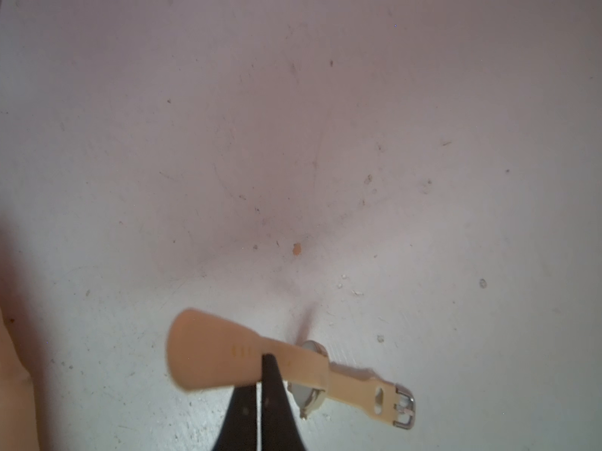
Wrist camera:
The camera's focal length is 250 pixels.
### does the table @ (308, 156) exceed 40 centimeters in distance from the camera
Nope.

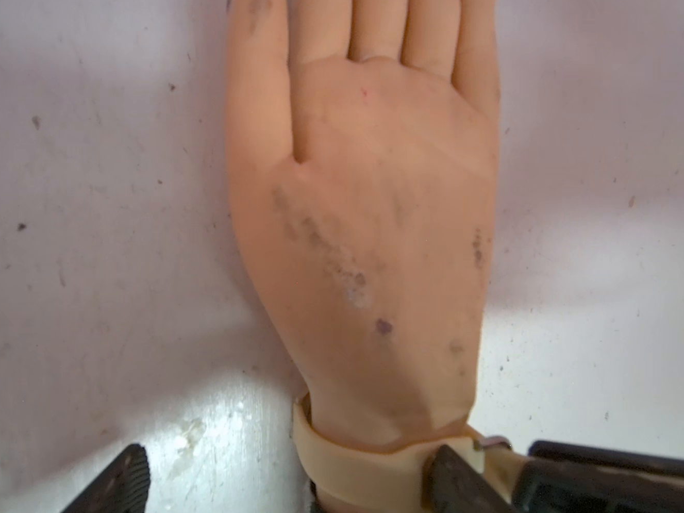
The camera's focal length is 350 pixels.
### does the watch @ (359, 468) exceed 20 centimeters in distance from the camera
Nope.

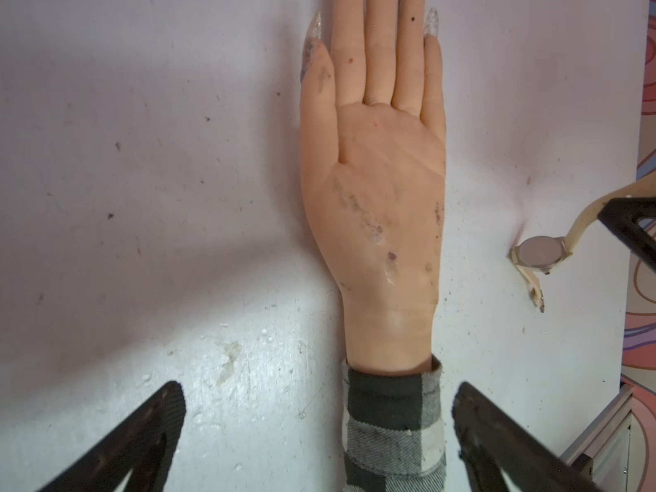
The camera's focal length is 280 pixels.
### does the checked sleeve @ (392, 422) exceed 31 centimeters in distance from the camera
Nope.

